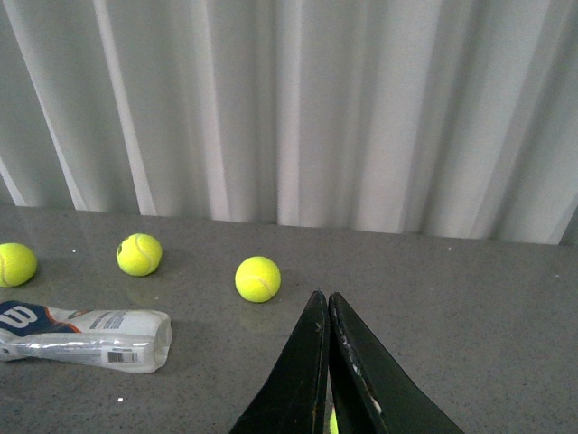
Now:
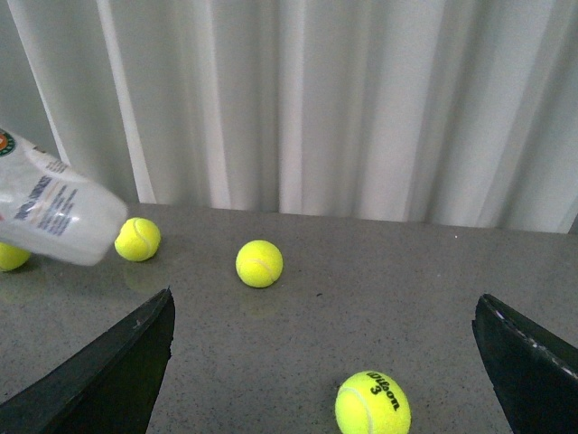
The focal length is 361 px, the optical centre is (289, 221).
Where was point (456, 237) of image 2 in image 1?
[450, 249]
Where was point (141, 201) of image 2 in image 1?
[142, 213]
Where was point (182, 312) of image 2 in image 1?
[184, 327]
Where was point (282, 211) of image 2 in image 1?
[280, 222]
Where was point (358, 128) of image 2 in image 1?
[355, 143]
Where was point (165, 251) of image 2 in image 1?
[166, 266]
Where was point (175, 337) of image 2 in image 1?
[177, 353]
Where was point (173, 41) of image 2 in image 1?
[173, 59]
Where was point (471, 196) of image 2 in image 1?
[465, 208]
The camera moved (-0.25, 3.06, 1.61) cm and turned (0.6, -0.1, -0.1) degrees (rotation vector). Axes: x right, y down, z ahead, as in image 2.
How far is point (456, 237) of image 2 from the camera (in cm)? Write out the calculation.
Same point in image 1: (450, 249)
Lens distortion: small
Without the rotation = (450, 249) rotated by (-0.6, 0.1, 0.1) degrees = (451, 253)
Parallax in y = 253 - 237 = 16 px
Pixels from centre = 253 - 221 = 32 px
Depth = (focal length * move down - pixels from centre * move ahead) / parallax = (361 * 3.06 - 32 * 1.61) / 16 = (1104.66 - 51.52) / 16 = 1053.14 / 16 = 65.8 cm
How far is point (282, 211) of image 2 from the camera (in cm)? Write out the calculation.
Same point in image 1: (280, 222)
Lens distortion: small
Without the rotation = (280, 222) rotated by (-0.6, 0.1, 0.1) degrees = (281, 226)
Parallax in y = 226 - 211 = 15 px
Pixels from centre = 226 - 221 = 5 px
Depth = (focal length * move down - pixels from centre * move ahead) / parallax = (361 * 3.06 - 5 * 1.61) / 15 = (1104.66 - 8.05) / 15 = 1096.61 / 15 = 73.1 cm
